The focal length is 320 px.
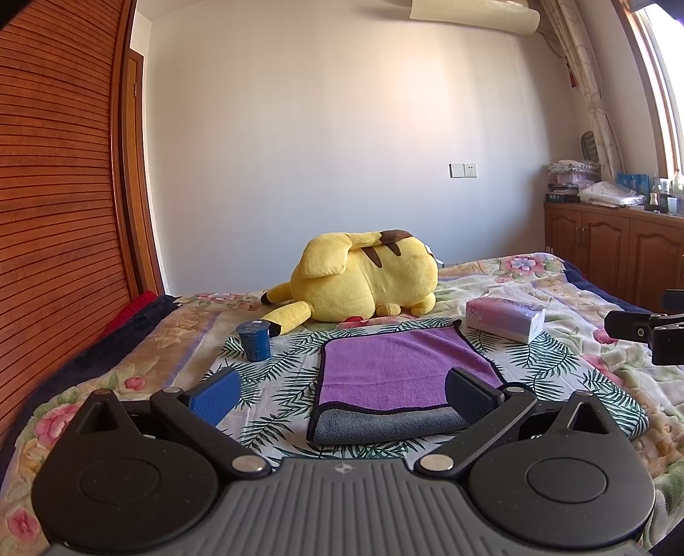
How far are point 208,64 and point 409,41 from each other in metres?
1.222

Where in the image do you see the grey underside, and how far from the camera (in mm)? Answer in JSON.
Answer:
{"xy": [389, 428], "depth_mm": 349}

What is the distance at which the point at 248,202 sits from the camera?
170.2 cm

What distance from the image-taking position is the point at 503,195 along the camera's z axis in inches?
66.88

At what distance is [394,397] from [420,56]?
190.5cm

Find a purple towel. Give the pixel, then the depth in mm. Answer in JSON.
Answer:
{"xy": [398, 368], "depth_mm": 509}

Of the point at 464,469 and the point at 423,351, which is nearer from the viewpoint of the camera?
the point at 464,469

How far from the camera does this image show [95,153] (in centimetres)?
62.3

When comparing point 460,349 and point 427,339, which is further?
point 427,339

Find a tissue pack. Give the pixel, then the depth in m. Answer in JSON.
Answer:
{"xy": [505, 319], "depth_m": 0.558}

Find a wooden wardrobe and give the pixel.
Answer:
(56, 193)

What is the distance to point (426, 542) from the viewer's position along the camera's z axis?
3.9 centimetres

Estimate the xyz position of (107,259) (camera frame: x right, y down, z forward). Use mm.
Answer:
(-671, -103, 708)

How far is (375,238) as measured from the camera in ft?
2.626

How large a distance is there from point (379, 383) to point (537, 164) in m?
1.907

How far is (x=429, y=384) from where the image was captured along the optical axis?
0.455m

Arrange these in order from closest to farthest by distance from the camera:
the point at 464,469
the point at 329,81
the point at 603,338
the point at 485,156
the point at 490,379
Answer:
the point at 464,469 → the point at 490,379 → the point at 603,338 → the point at 329,81 → the point at 485,156

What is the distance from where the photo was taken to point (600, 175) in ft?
4.404

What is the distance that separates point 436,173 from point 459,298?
1094 mm

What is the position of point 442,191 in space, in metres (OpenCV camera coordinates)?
(0.555, -0.602, 1.700)

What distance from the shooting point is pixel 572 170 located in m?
1.374

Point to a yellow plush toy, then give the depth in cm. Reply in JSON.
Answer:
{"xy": [368, 278], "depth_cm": 78.8}

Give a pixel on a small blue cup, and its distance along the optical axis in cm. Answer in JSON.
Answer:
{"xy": [255, 340], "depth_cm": 57.2}
